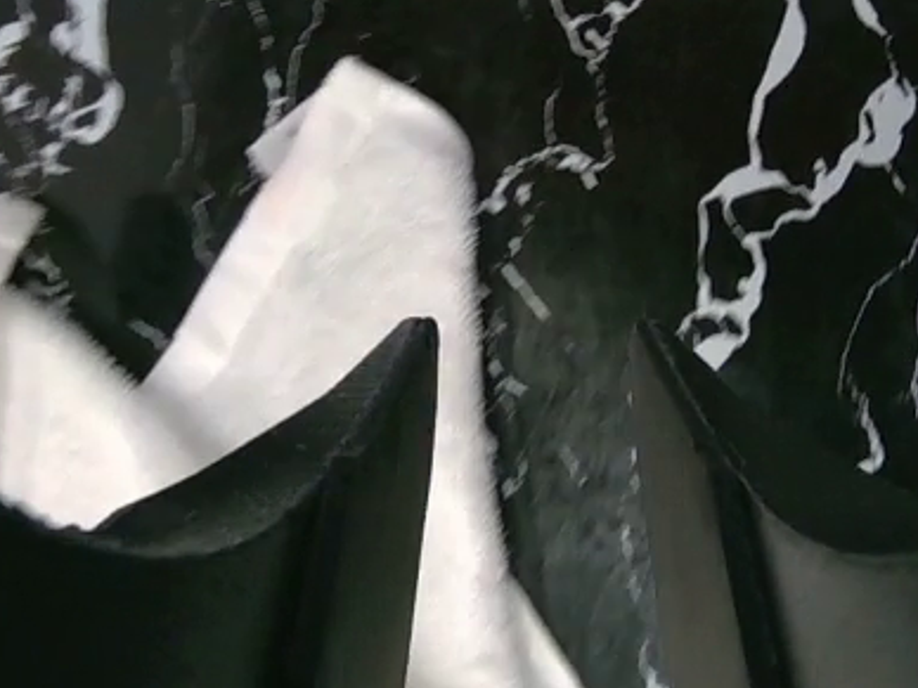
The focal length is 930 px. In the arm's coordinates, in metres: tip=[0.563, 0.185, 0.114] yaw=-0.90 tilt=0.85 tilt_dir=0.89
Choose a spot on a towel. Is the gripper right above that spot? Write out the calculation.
Towel: at (351, 244)
Where the gripper would land: (619, 279)
Error right in the picture ≈ -0.067 m
Error up in the picture ≈ 0.009 m
Picture right, in the arm's axes = (cos(yaw), sin(yaw)) = (cos(-0.90), sin(-0.90)) = (0.622, -0.783)
Picture up, in the arm's axes = (-sin(yaw), cos(yaw)) = (0.783, 0.622)
Move = error right × picture right + error up × picture up = -0.067 × (0.622, -0.783) + 0.009 × (0.783, 0.622) = (-0.035, 0.058) m
Target = tip + move = (0.563, 0.185) + (-0.035, 0.058) = (0.528, 0.243) m
Length of the move = √((-0.035)² + 0.058²) = 0.068 m
Lined up (within 0.02 m)? 0.068 ≥ 0.02, so no
